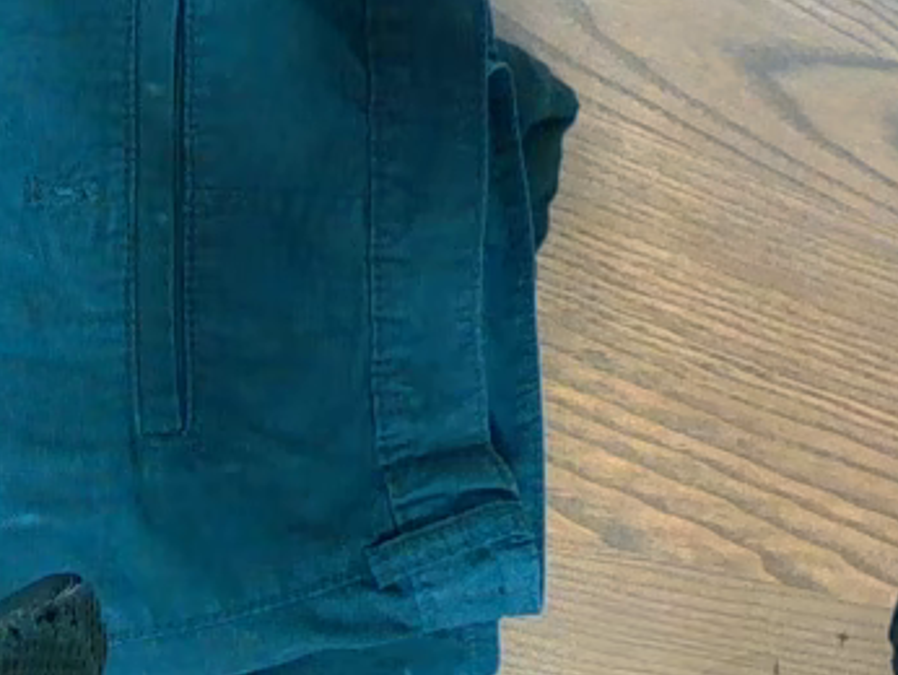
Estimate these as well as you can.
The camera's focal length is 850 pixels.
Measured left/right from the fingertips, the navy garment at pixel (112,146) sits 0.11 m left.
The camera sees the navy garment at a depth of 0.24 m.
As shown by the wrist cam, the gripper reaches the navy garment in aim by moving up.
